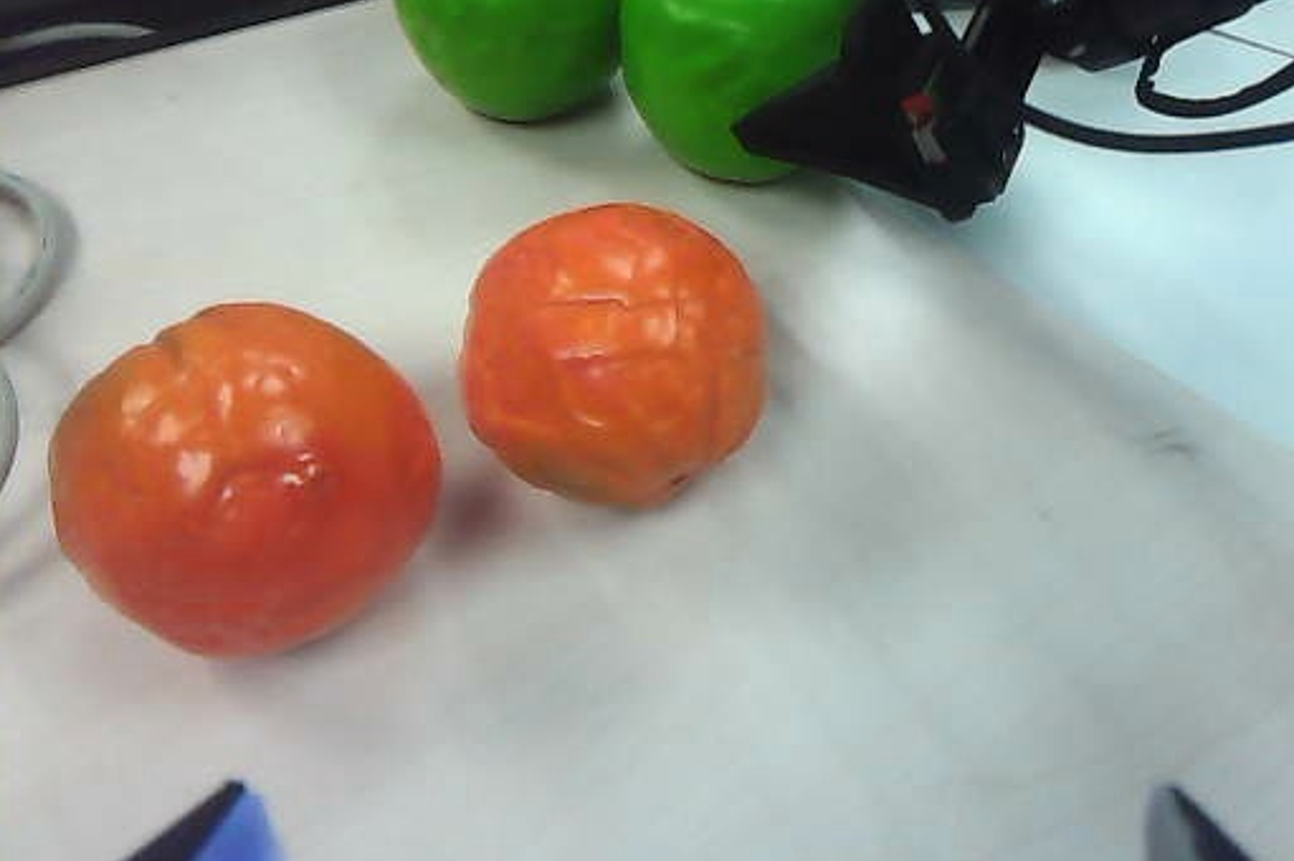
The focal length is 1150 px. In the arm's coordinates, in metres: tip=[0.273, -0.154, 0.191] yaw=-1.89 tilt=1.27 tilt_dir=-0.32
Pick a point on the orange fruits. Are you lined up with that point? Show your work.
Orange fruits: at (246, 472)
Going straight down, the gripper lands: below the image
Offset right in the image ≈ -0.102 m
Offset up in the image ≈ 0.098 m
Image right, in the arm's axes = (cos(yaw), sin(yaw)) = (cos(-1.89), sin(-1.89)) = (-0.314, -0.949)
Image up, in the arm's axes = (-sin(yaw), cos(yaw)) = (0.949, -0.314)
Move = offset right * image right + offset up * image up = -0.102 * (-0.314, -0.949) + 0.098 * (0.949, -0.314) = (0.125, 0.066) m
Target = tip + move = (0.273, -0.154) + (0.125, 0.066) = (0.398, -0.088) m
Distance to move = sqrt(0.125^2 + 0.066^2) = 0.141 m
Lined up (within 0.02 m)? 0.141 >= 0.02, so no
